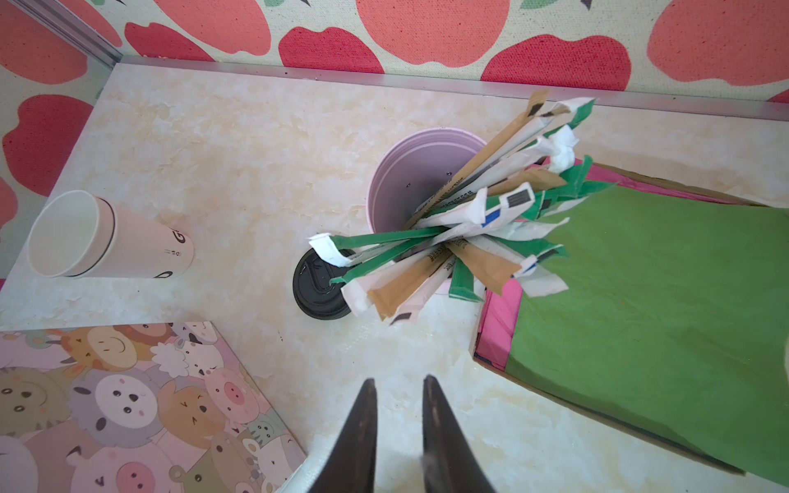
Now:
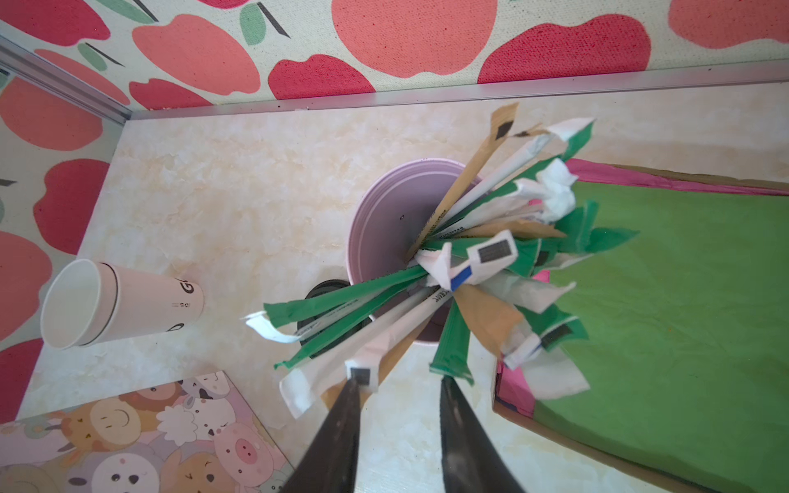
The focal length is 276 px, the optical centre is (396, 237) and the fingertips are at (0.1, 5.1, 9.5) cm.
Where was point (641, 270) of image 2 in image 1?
[604, 253]
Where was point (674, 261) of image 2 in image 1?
[631, 248]
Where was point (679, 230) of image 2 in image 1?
[637, 223]
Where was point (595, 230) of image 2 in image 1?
[586, 182]
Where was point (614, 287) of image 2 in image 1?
[582, 265]
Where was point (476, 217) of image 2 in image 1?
[491, 176]
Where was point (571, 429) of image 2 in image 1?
[536, 379]
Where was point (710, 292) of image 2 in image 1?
[656, 275]
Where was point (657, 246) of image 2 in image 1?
[619, 234]
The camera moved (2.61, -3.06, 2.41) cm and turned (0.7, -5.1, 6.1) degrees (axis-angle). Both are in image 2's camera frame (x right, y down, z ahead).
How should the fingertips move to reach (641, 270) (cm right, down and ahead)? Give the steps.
Match in image 1: (604, 253)
Lens distortion: small
With the camera's turn undone = (604, 253) rotated by (-0.7, 5.1, -6.1) degrees = (646, 232)
Parallax in y = 232 - 270 = -38 px
Pixels from centre = 232 - 237 = -5 px
Depth = (focal length × move down - pixels from centre × move ahead) / parallax = (276 × (-3.06) - (-5) × 2.41) / (-38) = (-844.56 - (-12.05)) / (-38) = -832.51 / (-38) = 21.9 cm
Right of the camera = (x - centre x) × depth / focal length = (641 - 396) × 21.9 / 276 = 19.4 cm
Down from the camera = (y - centre y) × depth / focal length = (270 - 237) × 21.9 / 276 = 2.6 cm
Offset = (right, down, depth) - fingertips = (19.4, 2.6, 21.9) - (0.1, 5.1, 9.5) = (19.3, -2.5, 12.4) cm
Between the fingers? no
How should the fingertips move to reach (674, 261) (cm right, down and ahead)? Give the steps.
Match in image 1: (631, 248)
Lens distortion: small
With the camera's turn undone = (631, 248) rotated by (-0.7, 5.1, -6.1) degrees = (677, 224)
Parallax in y = 224 - 261 = -37 px
Pixels from centre = 224 - 237 = -13 px
Depth = (focal length × move down - pixels from centre × move ahead) / parallax = (276 × (-3.06) - (-13) × 2.41) / (-37) = (-844.56 - (-31.33)) / (-37) = -813.23 / (-37) = 22.0 cm
Right of the camera = (x - centre x) × depth / focal length = (674 - 396) × 22.0 / 276 = 22.2 cm
Down from the camera = (y - centre y) × depth / focal length = (261 - 237) × 22.0 / 276 = 1.9 cm
Offset = (right, down, depth) - fingertips = (22.2, 1.9, 22.0) - (0.1, 5.1, 9.5) = (22.1, -3.2, 12.5) cm
Between the fingers? no
